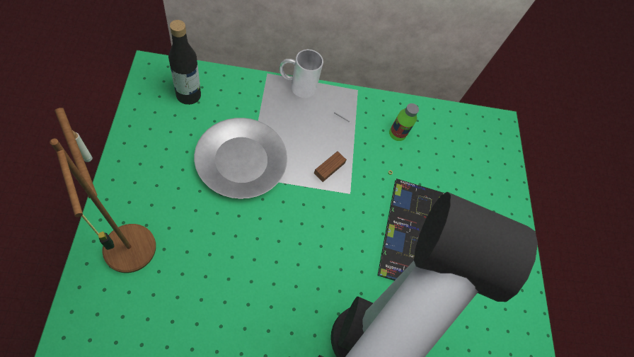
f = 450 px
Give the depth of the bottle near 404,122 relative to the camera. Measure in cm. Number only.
107.3
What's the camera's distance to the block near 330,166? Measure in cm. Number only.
105.1
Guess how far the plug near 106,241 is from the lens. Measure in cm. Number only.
60.4
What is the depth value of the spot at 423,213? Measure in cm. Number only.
104.9
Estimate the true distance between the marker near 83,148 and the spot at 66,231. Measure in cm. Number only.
106.8
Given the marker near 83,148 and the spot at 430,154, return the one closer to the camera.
marker near 83,148
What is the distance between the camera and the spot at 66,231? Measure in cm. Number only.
165.0
